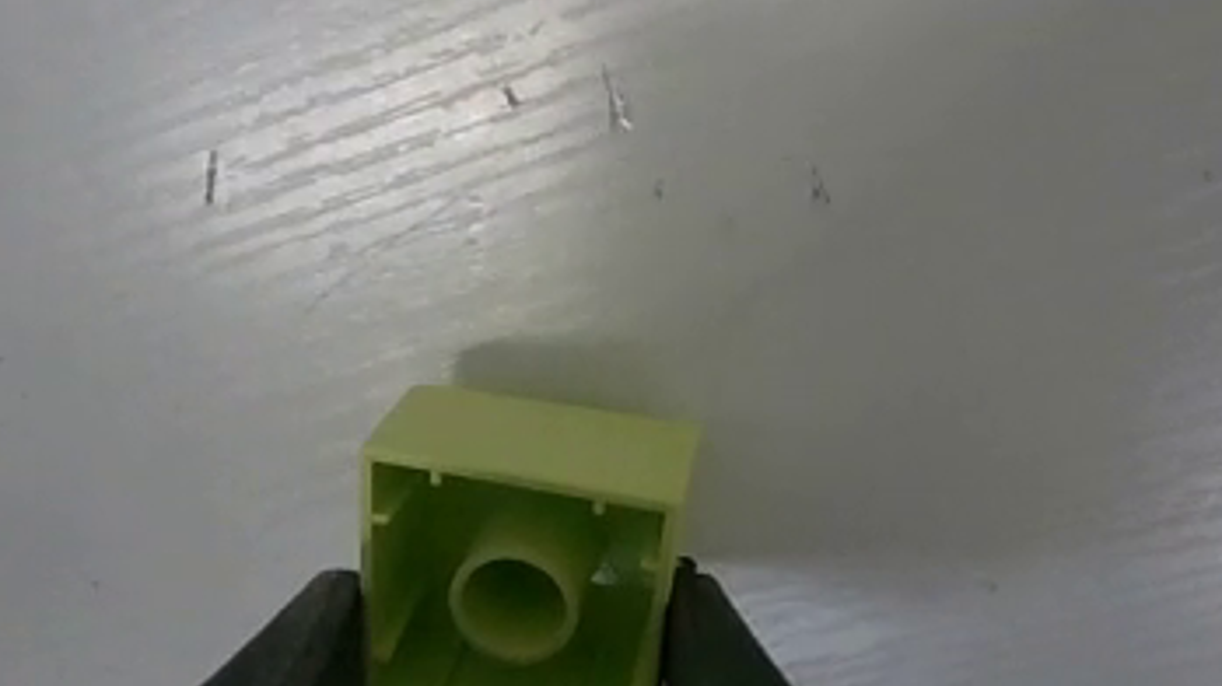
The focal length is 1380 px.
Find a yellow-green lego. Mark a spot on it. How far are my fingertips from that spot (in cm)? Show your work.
Where the fingertips would meet: pixel (516, 608), depth ≈ 14.9 cm
Yellow-green lego: pixel (519, 519), depth ≈ 13.8 cm
Ahead = object depth - fingertip depth = 13.8 - 14.9 = -1.1 cm
Right of the fingertips ≈ 0.1 cm
Down from the fingertips ≈ -1.0 cm
Distance = √(ahead² + right² + down²) = √((-1.1)² + 0.1² + (-1.0)²) = 1.5 cm
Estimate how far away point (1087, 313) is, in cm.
14.0
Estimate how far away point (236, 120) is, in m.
0.151
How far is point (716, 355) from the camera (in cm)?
15.0
